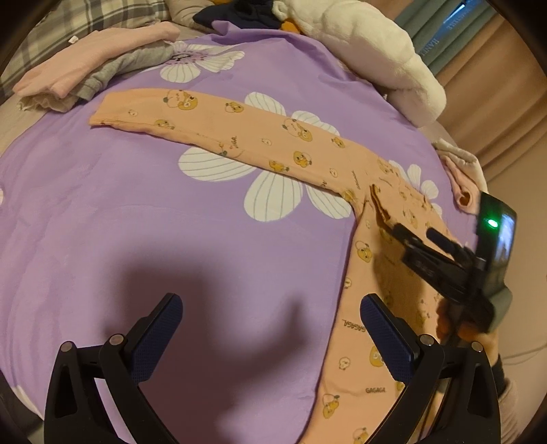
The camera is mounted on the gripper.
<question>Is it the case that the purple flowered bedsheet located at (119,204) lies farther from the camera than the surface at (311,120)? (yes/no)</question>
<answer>no</answer>
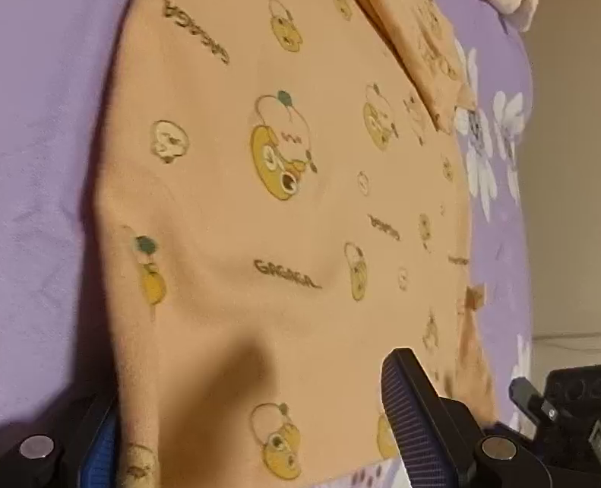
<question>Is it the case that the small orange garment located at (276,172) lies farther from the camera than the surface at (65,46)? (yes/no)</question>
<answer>yes</answer>
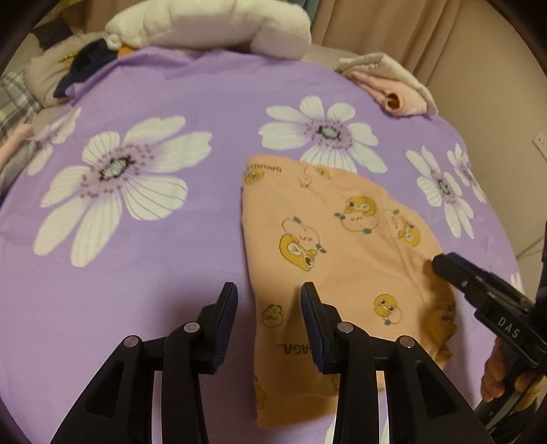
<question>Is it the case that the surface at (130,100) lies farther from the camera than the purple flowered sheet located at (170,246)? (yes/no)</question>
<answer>yes</answer>
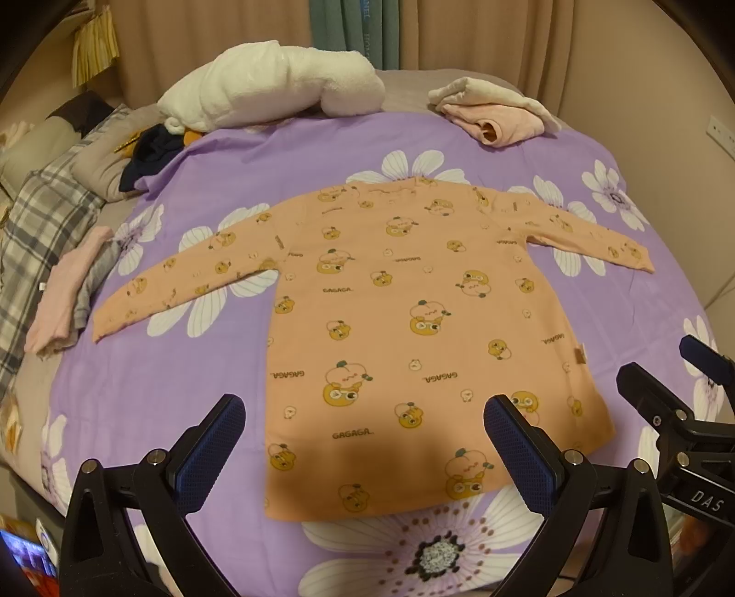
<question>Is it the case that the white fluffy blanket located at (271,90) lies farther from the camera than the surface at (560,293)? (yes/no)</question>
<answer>yes</answer>
